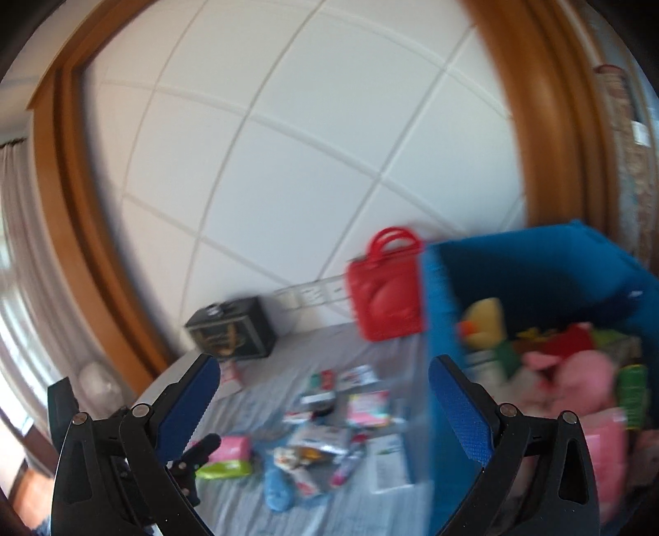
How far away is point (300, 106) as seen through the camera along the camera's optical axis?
56.7cm

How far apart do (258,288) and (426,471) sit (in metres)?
0.704

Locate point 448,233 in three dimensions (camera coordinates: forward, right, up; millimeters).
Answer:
(682, 367, 139)

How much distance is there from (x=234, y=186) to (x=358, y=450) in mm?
744

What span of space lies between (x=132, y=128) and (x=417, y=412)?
1.222m

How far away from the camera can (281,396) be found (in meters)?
0.625

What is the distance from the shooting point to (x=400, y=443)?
0.398m

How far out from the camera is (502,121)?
0.502 metres

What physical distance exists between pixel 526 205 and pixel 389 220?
1.418ft

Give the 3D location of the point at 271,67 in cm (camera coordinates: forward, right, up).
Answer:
(51.3, -15.1, 59.6)

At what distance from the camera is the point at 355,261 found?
686mm

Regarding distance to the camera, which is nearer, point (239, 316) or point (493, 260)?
point (493, 260)

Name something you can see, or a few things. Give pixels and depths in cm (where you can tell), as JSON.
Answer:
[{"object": "pink pack", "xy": [232, 449], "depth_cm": 44.4}, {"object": "big blue fabric bin", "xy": [436, 330]}, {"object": "grey table", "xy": [288, 354], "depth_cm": 78.3}]

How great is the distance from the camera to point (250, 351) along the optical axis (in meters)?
0.786

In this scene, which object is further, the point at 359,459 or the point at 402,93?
the point at 402,93

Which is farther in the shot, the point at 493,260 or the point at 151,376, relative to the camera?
the point at 151,376

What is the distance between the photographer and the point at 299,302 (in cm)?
82.2

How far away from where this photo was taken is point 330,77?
52.2 centimetres
